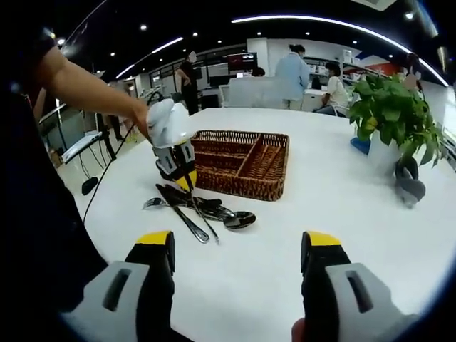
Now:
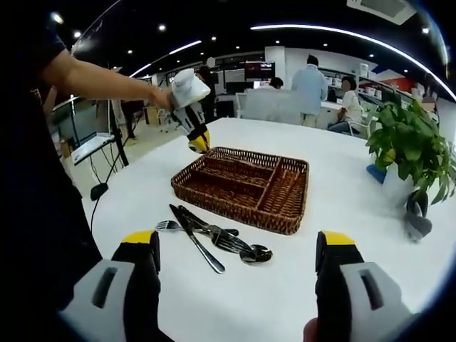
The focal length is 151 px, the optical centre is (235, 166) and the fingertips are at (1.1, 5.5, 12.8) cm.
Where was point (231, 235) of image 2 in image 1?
[214, 205]
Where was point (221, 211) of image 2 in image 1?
[204, 183]
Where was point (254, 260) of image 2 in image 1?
[238, 224]
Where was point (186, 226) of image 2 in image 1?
[171, 202]
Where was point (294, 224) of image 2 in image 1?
[276, 188]
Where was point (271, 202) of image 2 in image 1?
[253, 173]
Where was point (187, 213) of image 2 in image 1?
[172, 190]
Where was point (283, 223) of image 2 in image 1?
[265, 187]
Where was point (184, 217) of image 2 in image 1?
[170, 194]
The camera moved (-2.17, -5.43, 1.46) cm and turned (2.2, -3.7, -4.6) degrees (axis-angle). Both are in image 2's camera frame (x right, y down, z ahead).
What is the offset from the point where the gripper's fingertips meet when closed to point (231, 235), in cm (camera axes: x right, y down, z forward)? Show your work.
Match in image 1: (214, 205)
Lens distortion: too large to triangulate
Estimated depth ≈ 28.7 cm
Right of the camera ≈ -1.0 cm
Down from the camera ≈ 14.3 cm
Offset = (right, down, depth) − fingertips = (-1.0, 14.3, 28.7) − (1.1, 5.5, 12.8) = (-2.1, 8.8, 15.9) cm
Is that point where the fingertips would close? no
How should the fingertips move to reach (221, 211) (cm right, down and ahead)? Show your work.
Match in image 1: (204, 183)
Lens distortion: too large to triangulate
Estimated depth ≈ 33.9 cm
Right of the camera ≈ -3.4 cm
Down from the camera ≈ 10.5 cm
Offset = (right, down, depth) − fingertips = (-3.4, 10.5, 33.9) − (1.1, 5.5, 12.8) = (-4.5, 5.0, 21.1) cm
Is that point where the fingertips would close? no
